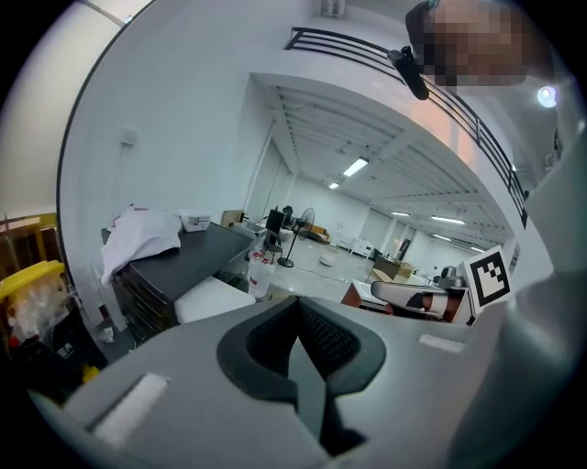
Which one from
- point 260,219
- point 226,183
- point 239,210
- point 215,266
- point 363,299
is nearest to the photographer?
point 215,266

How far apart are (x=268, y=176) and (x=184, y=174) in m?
2.60

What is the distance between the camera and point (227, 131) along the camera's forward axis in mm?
1192

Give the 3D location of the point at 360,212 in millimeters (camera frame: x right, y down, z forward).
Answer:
(2642, -733, 5308)

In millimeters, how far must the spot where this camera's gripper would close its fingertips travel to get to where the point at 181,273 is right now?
408

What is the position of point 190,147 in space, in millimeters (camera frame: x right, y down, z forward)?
(-858, -676, 862)

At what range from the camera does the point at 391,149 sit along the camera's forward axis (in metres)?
1.72

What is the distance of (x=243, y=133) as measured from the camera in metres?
1.46

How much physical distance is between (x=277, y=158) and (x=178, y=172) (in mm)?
3072

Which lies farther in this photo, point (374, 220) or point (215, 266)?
point (374, 220)

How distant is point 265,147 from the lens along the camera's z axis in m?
2.16

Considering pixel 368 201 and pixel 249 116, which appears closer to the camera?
pixel 249 116

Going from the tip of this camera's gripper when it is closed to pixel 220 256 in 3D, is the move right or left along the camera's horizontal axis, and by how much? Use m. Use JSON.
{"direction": "left", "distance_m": 0.299}

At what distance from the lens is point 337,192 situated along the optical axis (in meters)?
5.33

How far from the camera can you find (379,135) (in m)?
1.69

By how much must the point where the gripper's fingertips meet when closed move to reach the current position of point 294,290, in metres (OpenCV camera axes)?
(-0.026, 0.986, 2.169)

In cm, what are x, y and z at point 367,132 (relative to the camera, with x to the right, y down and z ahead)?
(112.0, -155.3, 176.1)

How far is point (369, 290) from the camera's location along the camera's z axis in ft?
4.83

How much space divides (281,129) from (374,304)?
3.29 m

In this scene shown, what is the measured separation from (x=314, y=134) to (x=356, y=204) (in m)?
3.60

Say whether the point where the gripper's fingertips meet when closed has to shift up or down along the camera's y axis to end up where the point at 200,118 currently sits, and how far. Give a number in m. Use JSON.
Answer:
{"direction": "up", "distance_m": 0.966}

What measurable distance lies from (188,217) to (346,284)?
3406 millimetres

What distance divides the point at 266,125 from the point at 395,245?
6.16 meters

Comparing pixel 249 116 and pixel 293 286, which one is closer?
pixel 249 116

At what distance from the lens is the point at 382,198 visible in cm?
456.1

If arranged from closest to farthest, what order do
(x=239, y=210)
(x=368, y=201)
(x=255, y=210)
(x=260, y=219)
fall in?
(x=239, y=210), (x=255, y=210), (x=260, y=219), (x=368, y=201)

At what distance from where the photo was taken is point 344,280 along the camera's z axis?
329.3 centimetres
